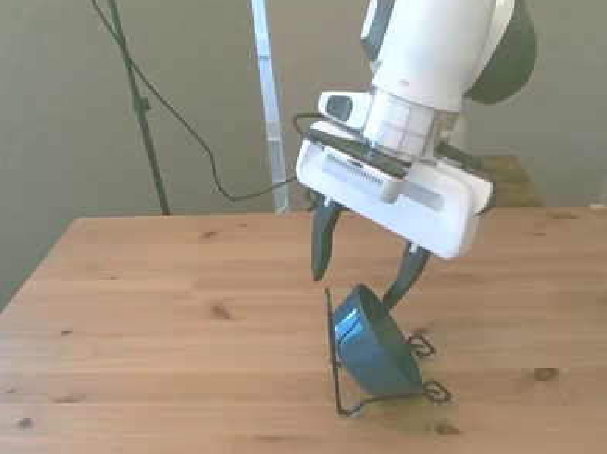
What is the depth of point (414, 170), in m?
0.57
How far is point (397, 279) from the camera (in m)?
0.61
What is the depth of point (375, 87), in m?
0.56
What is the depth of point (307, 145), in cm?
62.7
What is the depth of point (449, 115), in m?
0.55
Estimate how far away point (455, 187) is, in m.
0.55
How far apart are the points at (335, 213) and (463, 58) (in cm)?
20.4
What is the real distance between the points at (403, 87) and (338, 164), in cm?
11.4
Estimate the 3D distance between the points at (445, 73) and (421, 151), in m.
0.07
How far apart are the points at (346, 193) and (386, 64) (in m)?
0.13
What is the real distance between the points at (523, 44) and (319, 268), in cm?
30.9
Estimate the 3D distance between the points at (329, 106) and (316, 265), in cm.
17.1
